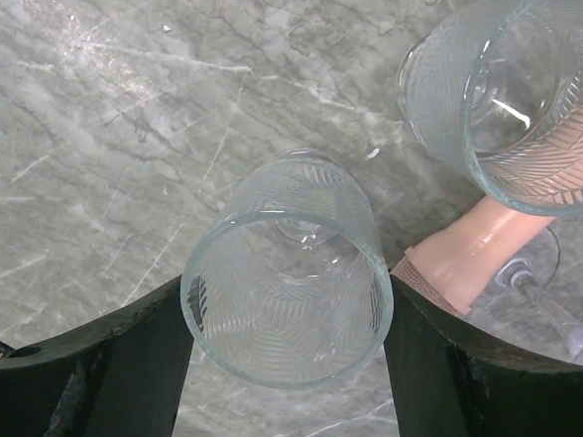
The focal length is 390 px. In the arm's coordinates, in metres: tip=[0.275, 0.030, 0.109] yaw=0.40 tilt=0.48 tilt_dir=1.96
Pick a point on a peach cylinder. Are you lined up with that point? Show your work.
Peach cylinder: pixel (473, 251)
Where the gripper would land: (293, 202)
Gap right in the picture ≈ 0.098 m
Gap up in the picture ≈ -0.015 m
Picture right, in the arm's axes = (cos(yaw), sin(yaw)) = (cos(0.40), sin(0.40)) = (0.921, 0.389)
Picture up, in the arm's axes = (-sin(yaw), cos(yaw)) = (-0.389, 0.921)
Move = gap right × picture right + gap up × picture up = 0.098 × (0.921, 0.389) + (-0.015) × (-0.389, 0.921) = (0.096, 0.024) m
New position = tip + move = (0.275, 0.030) + (0.096, 0.024) = (0.371, 0.054) m
Distance to move = √(0.096² + 0.024²) = 0.099 m
Lined up (within 0.02 m)? 0.099 ≥ 0.02, so no
